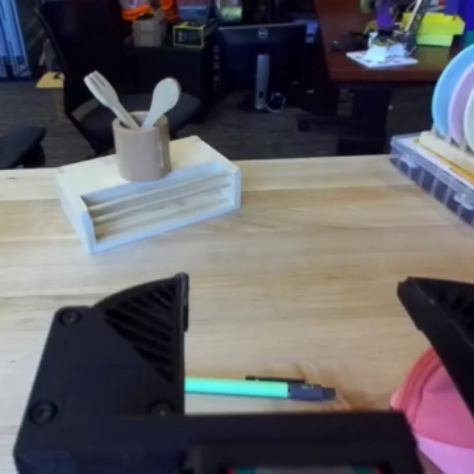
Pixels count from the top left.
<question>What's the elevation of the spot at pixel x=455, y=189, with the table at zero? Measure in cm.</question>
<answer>Around 2.9 centimeters</answer>
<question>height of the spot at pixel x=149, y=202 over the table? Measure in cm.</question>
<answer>Around 3.6 centimeters</answer>
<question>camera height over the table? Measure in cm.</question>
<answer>Around 29.0 centimeters</answer>
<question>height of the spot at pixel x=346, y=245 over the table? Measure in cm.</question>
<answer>Around 0.0 centimeters</answer>
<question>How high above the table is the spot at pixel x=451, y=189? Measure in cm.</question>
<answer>Around 2.5 centimeters</answer>
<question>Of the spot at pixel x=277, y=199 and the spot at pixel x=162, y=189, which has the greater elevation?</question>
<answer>The spot at pixel x=162, y=189</answer>
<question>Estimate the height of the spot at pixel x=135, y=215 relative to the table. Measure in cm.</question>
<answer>Around 2.3 centimeters</answer>
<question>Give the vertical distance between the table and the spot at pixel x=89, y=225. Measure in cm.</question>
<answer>Around 3.5 centimeters</answer>
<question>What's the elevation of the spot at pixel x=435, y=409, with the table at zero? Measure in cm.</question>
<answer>Around 5.0 centimeters</answer>
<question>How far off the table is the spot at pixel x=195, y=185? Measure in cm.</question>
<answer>Around 3.8 centimeters</answer>
